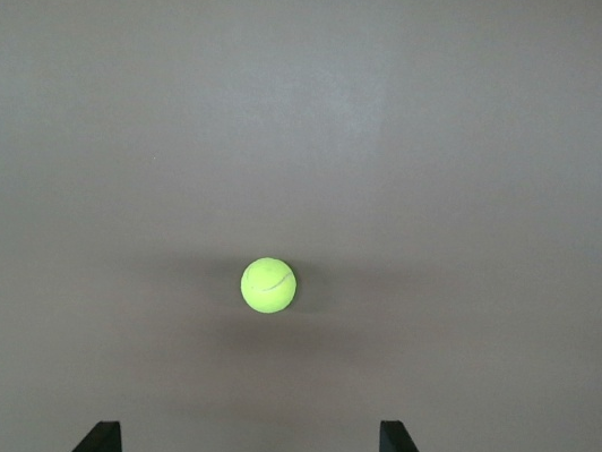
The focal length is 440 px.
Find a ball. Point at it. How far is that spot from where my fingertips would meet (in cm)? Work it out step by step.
Where the fingertips would meet: at (252, 430), depth ≈ 16.4 cm
Ball: at (267, 284), depth ≈ 49.7 cm
Ahead = object depth - fingertip depth = 49.7 - 16.4 = 33.3 cm
Right of the fingertips ≈ -0.3 cm
Down from the fingertips ≈ -3.9 cm
Straight-line distance = √(ahead² + right² + down²) = √(33.3² + (-0.3)² + (-3.9)²) = 33.5 cm
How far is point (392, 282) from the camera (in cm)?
54.7
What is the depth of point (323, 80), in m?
0.498
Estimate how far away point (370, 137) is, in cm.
50.9
